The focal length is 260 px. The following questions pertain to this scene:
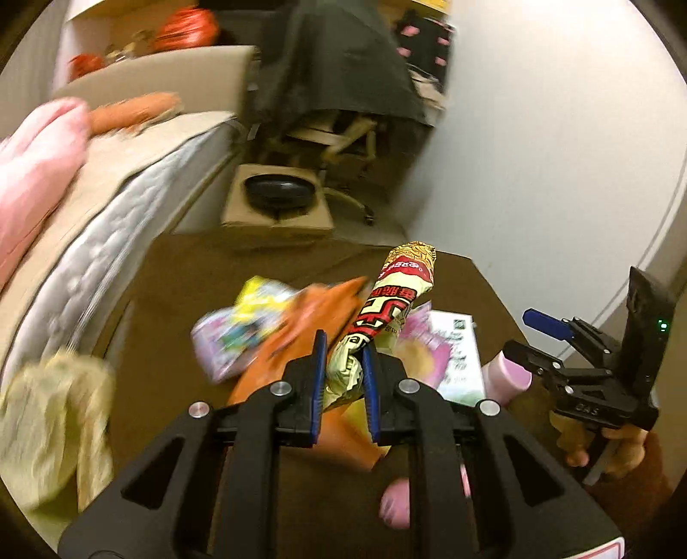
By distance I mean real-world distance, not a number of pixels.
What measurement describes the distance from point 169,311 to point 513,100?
1025 mm

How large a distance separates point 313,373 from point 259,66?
109.2cm

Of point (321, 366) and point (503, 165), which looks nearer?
point (321, 366)

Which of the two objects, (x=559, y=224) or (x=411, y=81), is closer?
(x=559, y=224)

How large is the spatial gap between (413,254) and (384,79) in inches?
33.66

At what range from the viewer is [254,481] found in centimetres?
4.1

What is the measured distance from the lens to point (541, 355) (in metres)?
0.15

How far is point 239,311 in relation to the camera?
0.20 m

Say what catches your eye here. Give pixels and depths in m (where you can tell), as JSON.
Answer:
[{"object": "orange bag", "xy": [314, 327]}, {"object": "crumpled yellowish bag", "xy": [52, 426]}, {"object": "yellow-and-red snack wrapper", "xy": [397, 297], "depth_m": 0.124}]

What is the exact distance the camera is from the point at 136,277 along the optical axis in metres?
0.23

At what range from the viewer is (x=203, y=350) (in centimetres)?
19.0

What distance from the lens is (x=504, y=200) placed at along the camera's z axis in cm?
69.1

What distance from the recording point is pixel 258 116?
841mm

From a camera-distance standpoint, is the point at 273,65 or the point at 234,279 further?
the point at 273,65

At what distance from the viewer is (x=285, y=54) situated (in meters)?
0.68

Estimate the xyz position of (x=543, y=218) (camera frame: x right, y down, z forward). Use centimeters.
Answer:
(53.6, -14.7, 53.5)

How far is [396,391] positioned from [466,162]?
41.98 inches

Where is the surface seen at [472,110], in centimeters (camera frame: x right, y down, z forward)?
(53.7, -66.7, 82.2)
